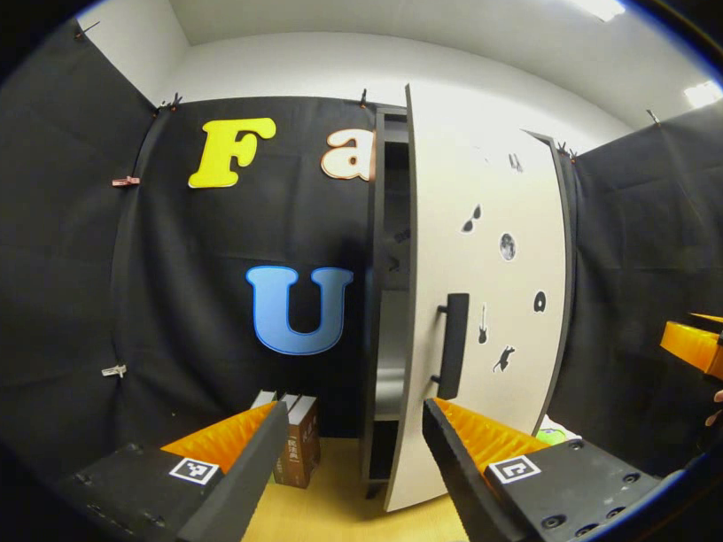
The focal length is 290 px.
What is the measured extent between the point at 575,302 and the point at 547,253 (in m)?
0.775

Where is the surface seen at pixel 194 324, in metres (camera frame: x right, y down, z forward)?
(-0.526, 0.193, 0.769)

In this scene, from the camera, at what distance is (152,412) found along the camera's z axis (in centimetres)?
67.6

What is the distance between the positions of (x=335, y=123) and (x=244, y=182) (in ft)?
1.390

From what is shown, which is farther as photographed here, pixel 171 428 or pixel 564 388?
pixel 564 388

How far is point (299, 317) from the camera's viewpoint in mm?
867

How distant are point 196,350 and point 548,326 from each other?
0.942 m

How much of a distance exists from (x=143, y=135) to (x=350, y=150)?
32.17 inches

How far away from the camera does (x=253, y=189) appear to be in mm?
854

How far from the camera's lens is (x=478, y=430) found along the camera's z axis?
0.102 meters

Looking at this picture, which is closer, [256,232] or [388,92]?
[256,232]

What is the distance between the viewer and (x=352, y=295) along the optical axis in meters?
0.895

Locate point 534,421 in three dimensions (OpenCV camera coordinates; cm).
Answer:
(35.7, 34.7, 42.1)

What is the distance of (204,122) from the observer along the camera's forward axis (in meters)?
0.816

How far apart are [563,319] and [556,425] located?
0.513 meters

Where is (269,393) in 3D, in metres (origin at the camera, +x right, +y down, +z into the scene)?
(-0.241, 0.371, 0.660)

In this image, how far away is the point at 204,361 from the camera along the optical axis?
2.530 feet

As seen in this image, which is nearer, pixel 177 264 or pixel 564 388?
pixel 177 264

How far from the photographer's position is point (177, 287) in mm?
758

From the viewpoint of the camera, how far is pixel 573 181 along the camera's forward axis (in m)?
0.930

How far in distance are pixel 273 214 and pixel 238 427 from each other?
0.844m
